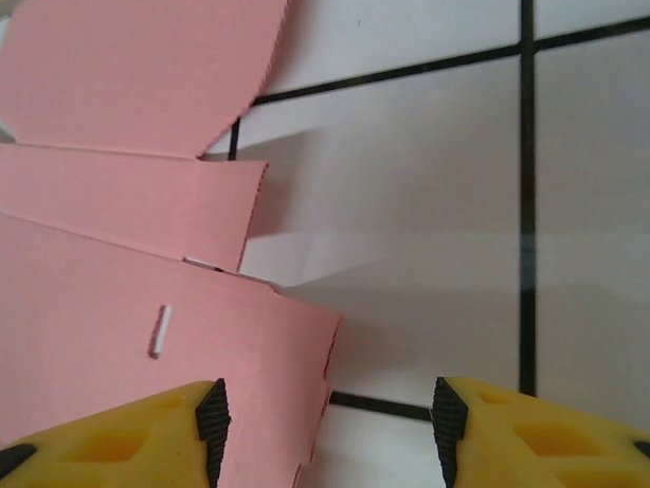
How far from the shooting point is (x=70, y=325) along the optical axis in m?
0.183

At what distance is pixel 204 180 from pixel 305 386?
85 millimetres

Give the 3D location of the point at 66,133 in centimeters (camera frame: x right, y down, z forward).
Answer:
(-13.3, -5.7, 21.2)

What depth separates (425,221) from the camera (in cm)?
11.9

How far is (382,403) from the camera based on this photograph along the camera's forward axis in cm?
11.5

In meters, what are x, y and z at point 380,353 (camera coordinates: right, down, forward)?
(0.016, 0.031, 0.118)

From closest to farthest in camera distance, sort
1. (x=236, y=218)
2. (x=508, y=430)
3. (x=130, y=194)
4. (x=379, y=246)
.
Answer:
(x=508, y=430)
(x=379, y=246)
(x=236, y=218)
(x=130, y=194)

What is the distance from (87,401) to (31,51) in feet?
0.690

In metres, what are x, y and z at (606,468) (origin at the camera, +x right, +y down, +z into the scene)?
(0.038, 0.031, 0.057)

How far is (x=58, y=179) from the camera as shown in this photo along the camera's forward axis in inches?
8.19

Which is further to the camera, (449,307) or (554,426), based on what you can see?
(449,307)

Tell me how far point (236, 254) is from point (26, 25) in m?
0.232

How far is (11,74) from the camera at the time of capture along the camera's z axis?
252 millimetres

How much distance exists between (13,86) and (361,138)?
23.8cm

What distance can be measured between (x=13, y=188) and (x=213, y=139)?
145 millimetres

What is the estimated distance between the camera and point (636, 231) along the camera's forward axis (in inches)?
3.76

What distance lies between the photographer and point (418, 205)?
120 millimetres

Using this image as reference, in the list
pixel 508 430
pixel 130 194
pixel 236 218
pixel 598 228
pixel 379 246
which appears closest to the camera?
pixel 508 430

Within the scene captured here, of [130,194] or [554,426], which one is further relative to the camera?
[130,194]

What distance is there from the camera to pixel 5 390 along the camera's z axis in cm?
19.7

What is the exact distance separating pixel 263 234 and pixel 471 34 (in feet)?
0.292

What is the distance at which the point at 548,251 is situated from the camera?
103 millimetres

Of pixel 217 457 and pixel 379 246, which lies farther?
pixel 379 246
